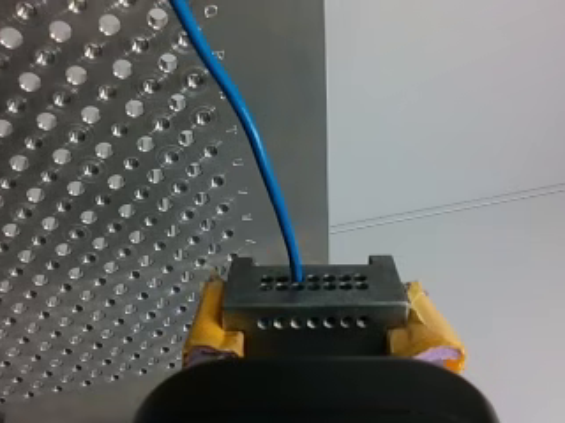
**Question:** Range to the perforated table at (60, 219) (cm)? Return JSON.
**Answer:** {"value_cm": 28.9}

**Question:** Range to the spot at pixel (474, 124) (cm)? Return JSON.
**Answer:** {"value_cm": 112.8}

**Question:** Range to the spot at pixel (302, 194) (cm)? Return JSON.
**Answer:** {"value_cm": 30.6}

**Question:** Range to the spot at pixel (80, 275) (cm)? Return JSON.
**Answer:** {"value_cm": 31.9}

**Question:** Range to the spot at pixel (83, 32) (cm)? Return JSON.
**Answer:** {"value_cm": 22.9}

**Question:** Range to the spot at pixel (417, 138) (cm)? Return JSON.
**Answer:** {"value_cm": 112.6}

